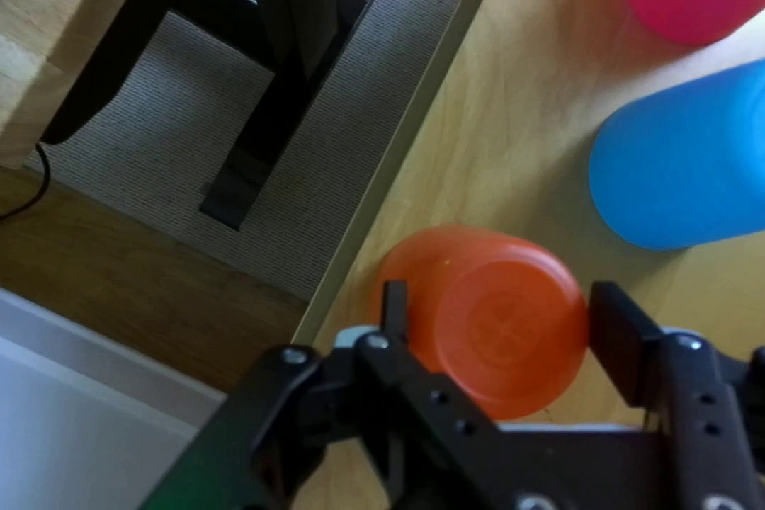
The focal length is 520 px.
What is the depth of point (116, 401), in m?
0.81
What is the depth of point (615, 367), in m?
0.14
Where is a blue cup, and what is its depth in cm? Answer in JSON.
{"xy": [720, 160], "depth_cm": 17.7}
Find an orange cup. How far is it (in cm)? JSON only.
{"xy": [496, 314], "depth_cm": 15.8}
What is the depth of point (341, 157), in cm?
100.2
